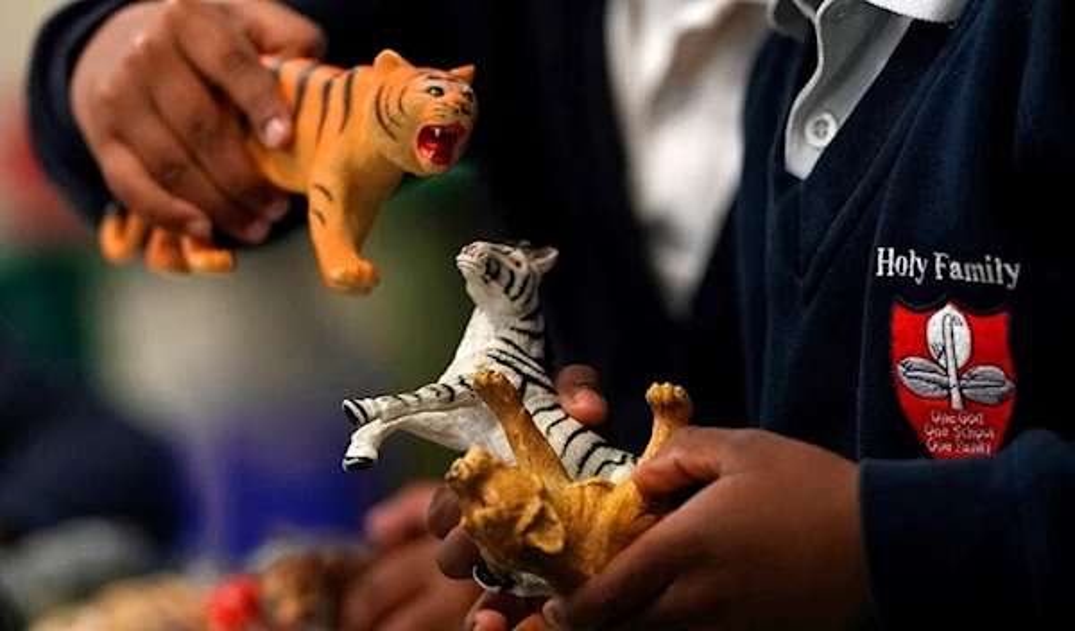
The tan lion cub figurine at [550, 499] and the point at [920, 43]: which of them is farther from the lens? The point at [920, 43].
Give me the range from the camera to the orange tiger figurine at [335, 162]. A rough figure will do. About 74 centimetres.
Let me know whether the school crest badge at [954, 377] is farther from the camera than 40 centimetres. Yes.
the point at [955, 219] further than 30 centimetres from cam Yes.
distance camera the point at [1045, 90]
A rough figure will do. About 73 centimetres.
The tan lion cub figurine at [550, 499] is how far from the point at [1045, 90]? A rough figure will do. About 24 centimetres.
